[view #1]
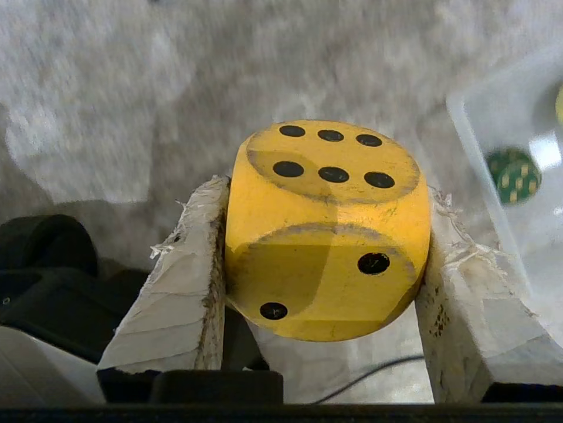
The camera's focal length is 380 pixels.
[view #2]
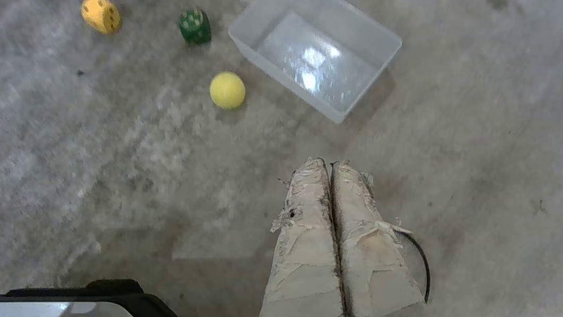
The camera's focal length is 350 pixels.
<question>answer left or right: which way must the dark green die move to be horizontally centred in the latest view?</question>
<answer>right</answer>
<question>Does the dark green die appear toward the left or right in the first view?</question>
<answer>right</answer>
